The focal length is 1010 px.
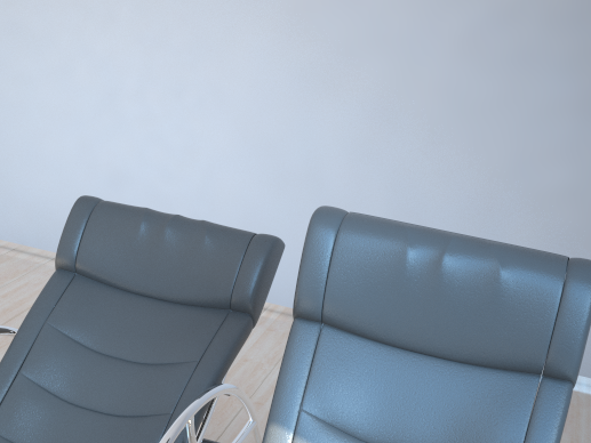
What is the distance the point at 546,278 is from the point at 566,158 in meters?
2.37

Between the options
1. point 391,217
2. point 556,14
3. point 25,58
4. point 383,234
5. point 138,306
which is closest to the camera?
point 383,234

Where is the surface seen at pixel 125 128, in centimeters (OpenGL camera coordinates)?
(-89, 49, -528)

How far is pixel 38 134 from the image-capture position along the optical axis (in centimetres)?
543

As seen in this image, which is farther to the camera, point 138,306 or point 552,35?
point 552,35

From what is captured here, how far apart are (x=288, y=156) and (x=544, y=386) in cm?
277

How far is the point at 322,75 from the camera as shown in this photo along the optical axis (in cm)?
493

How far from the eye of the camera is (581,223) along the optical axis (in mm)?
4763

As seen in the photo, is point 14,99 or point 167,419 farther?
point 14,99

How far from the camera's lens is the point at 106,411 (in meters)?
3.06

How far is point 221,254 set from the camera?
3.33 m

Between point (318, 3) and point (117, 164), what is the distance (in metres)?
1.38

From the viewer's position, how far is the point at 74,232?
341cm

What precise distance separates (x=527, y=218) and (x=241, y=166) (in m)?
1.43

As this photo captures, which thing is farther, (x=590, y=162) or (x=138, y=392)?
(x=590, y=162)

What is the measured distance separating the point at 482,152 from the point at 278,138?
1.01 metres

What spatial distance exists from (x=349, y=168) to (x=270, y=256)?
1.77 m

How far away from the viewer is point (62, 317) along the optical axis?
10.7 ft

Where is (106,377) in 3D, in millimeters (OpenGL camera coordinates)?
(-587, -485, -3128)

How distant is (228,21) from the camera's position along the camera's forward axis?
499 cm

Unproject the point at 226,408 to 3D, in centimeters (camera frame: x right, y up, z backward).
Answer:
(-29, -78, -419)

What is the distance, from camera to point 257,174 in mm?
5143

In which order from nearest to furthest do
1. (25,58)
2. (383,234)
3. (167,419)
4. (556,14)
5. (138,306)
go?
(383,234)
(167,419)
(138,306)
(556,14)
(25,58)
